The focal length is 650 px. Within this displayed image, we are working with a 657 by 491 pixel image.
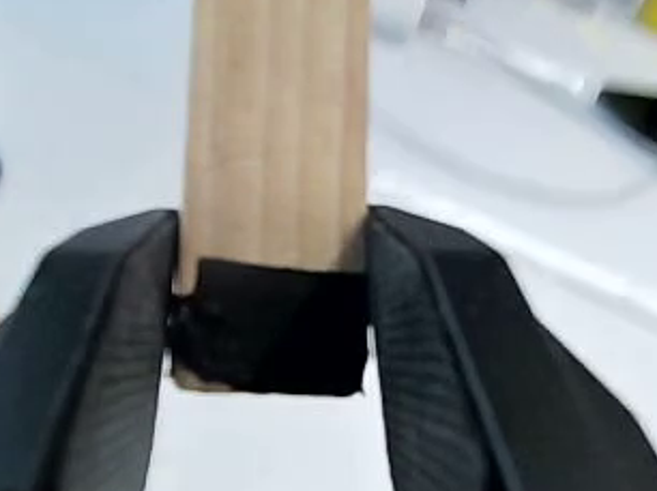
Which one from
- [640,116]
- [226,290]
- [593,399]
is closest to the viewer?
[593,399]

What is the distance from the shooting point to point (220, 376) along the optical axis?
0.326 ft

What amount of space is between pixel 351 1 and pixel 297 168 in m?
0.031

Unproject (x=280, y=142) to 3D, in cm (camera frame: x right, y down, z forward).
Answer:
(-0.8, -1.7, 10.3)

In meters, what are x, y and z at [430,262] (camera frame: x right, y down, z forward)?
(0.012, 0.002, 0.077)

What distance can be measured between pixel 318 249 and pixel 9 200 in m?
0.264

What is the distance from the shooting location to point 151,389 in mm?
85

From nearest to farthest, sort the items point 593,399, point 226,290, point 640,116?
point 593,399 → point 226,290 → point 640,116

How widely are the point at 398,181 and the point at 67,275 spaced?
1.177 ft

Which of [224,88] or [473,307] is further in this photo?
[224,88]

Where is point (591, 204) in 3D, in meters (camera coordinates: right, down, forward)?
(0.174, -0.028, 0.459)

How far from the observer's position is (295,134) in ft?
0.341

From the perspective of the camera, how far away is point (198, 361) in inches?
3.89

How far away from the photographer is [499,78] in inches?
22.02

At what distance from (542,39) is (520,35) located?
0.080 feet

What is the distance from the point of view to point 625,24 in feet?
2.349

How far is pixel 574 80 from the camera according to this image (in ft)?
1.940

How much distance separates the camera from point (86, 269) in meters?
0.072

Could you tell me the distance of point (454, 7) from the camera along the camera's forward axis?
2.083 feet

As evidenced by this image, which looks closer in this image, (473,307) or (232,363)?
(473,307)

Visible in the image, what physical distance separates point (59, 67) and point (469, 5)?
16.26 inches

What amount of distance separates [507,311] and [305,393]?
0.136ft

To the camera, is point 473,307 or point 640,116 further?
point 640,116
